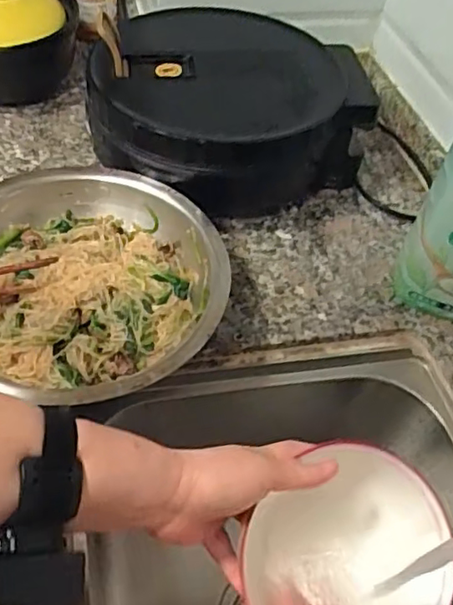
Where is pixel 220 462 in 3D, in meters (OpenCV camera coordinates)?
(-0.005, 0.103, 0.393)

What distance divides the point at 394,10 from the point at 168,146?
0.49 meters

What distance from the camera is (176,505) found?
37.9 cm

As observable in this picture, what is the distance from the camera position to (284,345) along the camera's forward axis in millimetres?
610

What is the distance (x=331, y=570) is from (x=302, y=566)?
0.02 meters

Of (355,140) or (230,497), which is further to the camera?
(355,140)

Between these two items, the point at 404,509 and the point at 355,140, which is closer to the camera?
the point at 404,509

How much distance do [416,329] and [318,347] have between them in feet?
0.35

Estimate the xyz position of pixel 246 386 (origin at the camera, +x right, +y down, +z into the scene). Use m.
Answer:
(0.020, 0.083, 0.610)

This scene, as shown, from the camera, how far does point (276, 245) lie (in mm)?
691

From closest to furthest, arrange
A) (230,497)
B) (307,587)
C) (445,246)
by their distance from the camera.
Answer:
(230,497)
(307,587)
(445,246)

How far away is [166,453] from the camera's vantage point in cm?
38.1

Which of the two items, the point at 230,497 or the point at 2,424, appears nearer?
the point at 2,424

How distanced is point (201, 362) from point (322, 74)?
379 millimetres

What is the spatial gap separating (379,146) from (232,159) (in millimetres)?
328

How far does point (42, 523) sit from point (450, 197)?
1.399 ft

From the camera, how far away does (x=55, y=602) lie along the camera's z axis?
1.086 feet

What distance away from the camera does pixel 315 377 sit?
62.6 centimetres

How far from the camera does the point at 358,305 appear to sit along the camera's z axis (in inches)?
25.60

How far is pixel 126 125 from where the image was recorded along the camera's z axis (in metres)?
0.61

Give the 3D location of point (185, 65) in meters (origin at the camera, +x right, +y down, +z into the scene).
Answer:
(-0.046, -0.268, 0.665)

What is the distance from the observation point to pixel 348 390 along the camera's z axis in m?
0.63

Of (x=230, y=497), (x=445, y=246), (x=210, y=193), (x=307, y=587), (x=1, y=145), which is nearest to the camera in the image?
(x=230, y=497)
